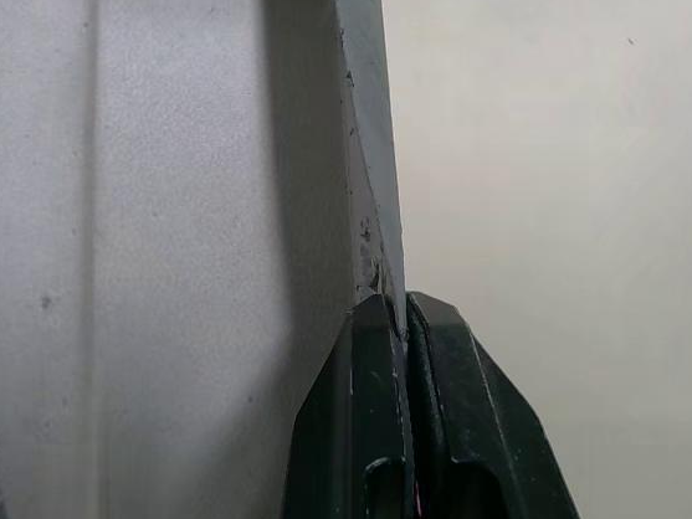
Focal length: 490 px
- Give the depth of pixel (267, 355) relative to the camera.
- The camera is 0.11 meters from pixel (267, 355).
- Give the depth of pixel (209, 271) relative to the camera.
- The camera is 0.11 meters from pixel (209, 271).
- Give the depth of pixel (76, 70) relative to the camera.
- The camera is 0.13 meters from pixel (76, 70).
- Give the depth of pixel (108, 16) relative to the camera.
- The camera is 0.13 meters from pixel (108, 16).
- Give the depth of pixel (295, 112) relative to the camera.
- The camera is 0.12 meters from pixel (295, 112).
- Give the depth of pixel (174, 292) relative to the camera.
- The camera is 0.11 meters from pixel (174, 292).
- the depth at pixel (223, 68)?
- Around 0.13 meters.
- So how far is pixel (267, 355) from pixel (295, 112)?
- Somewhere around 0.06 meters.
